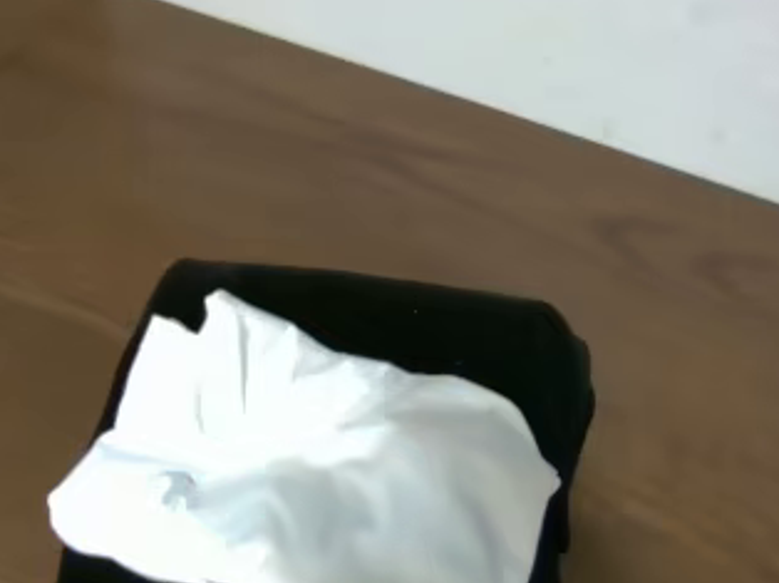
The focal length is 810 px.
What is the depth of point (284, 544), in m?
0.364
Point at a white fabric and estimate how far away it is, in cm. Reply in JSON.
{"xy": [306, 477], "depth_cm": 41.0}
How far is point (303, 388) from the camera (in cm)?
44.0
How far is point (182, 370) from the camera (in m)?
0.415
